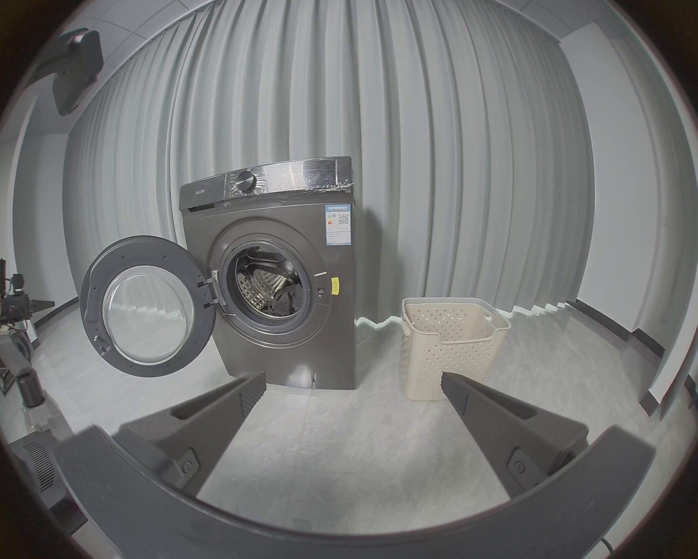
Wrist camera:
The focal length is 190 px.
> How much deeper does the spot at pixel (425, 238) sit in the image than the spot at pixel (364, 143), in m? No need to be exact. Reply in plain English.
The spot at pixel (425, 238) is farther by 0.16 meters.
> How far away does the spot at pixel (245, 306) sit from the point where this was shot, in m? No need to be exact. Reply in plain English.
It's 0.67 meters away.
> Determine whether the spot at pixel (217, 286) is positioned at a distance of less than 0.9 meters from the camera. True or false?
True
